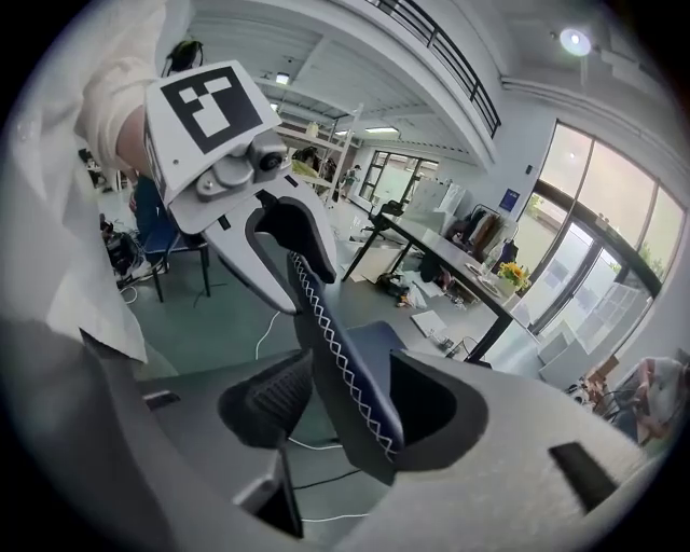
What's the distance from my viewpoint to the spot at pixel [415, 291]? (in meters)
The spot at pixel [415, 291] sits about 1.74 meters away.
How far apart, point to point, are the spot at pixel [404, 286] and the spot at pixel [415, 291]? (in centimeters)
Estimated: 18 centimeters.
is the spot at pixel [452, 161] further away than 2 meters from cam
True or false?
true
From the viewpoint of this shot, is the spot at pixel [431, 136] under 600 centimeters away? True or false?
true
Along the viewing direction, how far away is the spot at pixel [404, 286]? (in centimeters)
It's 167 centimeters away.
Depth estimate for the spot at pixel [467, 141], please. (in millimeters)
Approximately 2082 millimeters.
